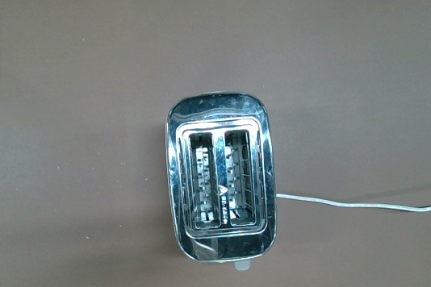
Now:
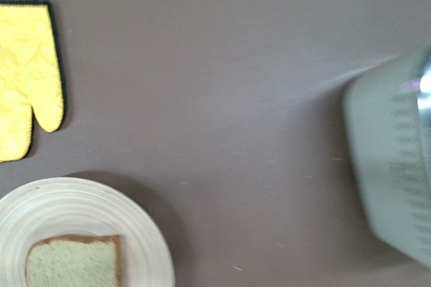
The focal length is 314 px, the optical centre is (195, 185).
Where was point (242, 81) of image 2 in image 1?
[111, 105]
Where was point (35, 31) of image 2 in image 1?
out of view
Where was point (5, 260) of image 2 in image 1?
out of view
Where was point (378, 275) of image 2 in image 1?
[185, 260]
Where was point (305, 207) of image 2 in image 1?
[141, 201]
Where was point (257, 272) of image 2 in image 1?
[100, 243]
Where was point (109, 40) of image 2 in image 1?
[23, 58]
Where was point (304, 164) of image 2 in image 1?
[144, 170]
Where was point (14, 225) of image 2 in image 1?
out of view
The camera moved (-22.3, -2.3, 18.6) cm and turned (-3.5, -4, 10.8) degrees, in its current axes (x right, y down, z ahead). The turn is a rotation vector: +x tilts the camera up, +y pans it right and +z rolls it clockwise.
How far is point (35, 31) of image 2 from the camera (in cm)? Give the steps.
Same point in image 1: out of view, so can't triangulate
Depth by eye ≈ 42.7 cm
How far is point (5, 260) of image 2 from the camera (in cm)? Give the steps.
Same point in image 1: out of view, so can't triangulate
Depth by eye ≈ 46.4 cm
